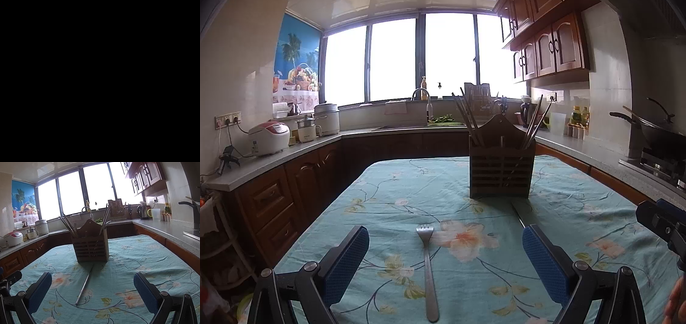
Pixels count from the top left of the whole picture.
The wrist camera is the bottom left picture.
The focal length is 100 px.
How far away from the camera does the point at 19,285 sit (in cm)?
25.2

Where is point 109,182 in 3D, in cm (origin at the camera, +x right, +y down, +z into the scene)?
(21.0, -124.5, 173.2)

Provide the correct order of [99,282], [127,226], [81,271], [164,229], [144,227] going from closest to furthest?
1. [99,282]
2. [81,271]
3. [164,229]
4. [144,227]
5. [127,226]

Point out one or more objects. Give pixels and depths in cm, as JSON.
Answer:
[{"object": "metal chopstick", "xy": [85, 285], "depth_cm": 25.3}, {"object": "wooden holder", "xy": [92, 248], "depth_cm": 37.9}]

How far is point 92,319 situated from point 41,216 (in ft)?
7.995

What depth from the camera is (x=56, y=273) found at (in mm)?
336

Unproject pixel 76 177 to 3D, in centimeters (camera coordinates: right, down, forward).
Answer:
(-47.0, -143.6, 173.5)

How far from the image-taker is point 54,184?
1.794 meters

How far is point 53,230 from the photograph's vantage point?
6.454 feet

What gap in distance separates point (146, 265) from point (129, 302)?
161mm

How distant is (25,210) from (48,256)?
1.728 meters

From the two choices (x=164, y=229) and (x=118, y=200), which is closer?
(x=164, y=229)

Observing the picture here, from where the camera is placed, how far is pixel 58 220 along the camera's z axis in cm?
192.3

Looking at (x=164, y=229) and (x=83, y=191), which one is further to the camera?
(x=83, y=191)

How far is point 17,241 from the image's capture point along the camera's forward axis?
0.950 m

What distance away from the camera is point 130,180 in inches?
64.04

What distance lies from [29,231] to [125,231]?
1.474m

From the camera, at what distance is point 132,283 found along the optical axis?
233mm
